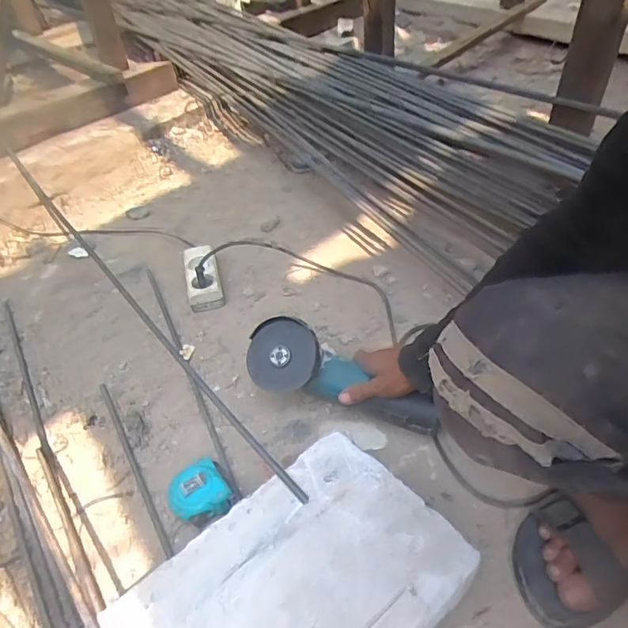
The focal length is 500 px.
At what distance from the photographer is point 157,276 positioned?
950 mm

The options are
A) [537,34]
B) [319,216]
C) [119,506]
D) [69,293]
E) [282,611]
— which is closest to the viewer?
[282,611]

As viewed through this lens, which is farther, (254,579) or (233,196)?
(233,196)

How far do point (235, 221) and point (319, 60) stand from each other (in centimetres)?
51.5

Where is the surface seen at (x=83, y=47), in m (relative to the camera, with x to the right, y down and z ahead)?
(-0.843, -0.976, 1.832)

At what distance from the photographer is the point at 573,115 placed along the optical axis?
95.0cm

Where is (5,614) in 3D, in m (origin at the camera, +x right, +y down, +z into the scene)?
(-0.337, 0.327, 0.546)

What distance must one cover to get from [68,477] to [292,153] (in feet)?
2.550

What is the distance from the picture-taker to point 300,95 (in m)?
1.150

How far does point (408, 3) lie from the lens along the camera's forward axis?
1727mm

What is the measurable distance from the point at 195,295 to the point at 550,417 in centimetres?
67.6

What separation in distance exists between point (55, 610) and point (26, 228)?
2.825 ft

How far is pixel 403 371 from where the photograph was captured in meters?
0.595

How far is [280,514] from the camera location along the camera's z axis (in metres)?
0.500

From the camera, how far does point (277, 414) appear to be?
2.344ft

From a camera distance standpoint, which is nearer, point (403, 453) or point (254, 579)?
point (254, 579)

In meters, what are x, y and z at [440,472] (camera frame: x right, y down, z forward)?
(0.158, 0.199, 0.629)

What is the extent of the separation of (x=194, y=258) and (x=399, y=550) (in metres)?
0.622

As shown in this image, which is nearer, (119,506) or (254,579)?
(254,579)

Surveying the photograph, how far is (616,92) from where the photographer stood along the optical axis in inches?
53.16

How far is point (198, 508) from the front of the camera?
59.3 cm

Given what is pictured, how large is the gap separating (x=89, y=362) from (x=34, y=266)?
1.178 feet

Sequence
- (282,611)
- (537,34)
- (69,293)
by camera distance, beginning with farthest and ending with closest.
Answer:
(537,34), (69,293), (282,611)
